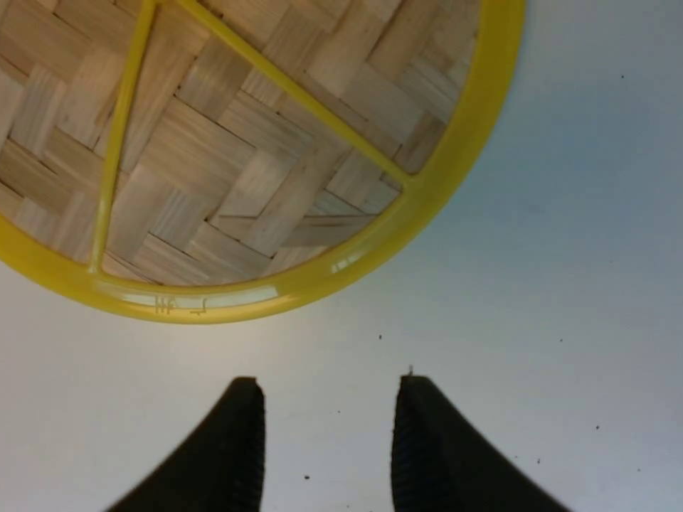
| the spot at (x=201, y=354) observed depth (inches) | 9.3 |
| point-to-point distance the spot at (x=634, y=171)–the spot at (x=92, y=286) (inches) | 7.6 |
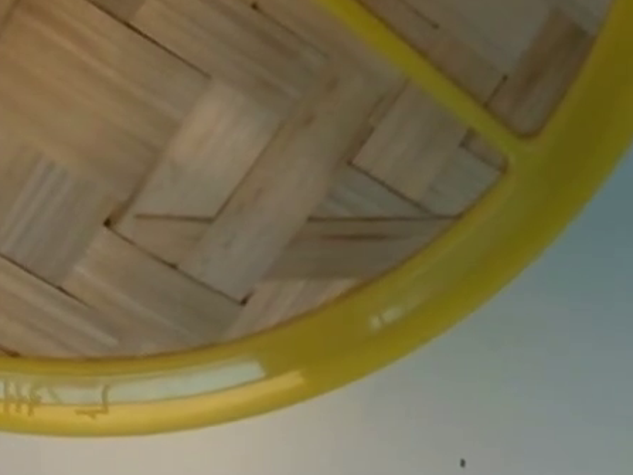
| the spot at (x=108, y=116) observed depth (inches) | 8.1 |
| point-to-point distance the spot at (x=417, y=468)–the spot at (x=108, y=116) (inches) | 3.3 |
